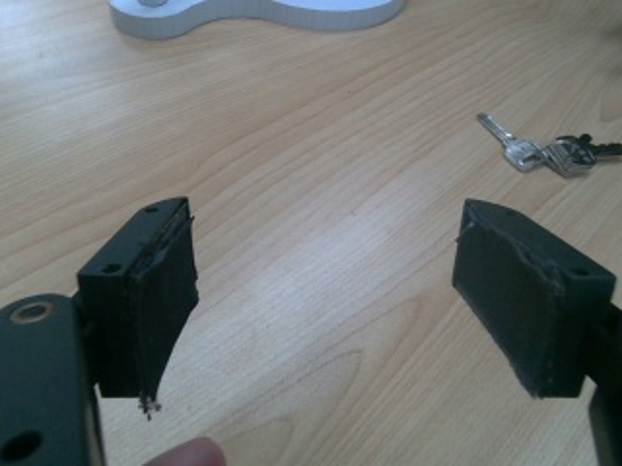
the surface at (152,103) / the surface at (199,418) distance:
7.0 inches
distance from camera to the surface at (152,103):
9.6 inches
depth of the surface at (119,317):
2.9 inches
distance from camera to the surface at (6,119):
8.8 inches
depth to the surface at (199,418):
6.1 inches
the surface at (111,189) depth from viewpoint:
8.1 inches
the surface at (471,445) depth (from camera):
6.4 inches
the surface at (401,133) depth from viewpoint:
10.2 inches
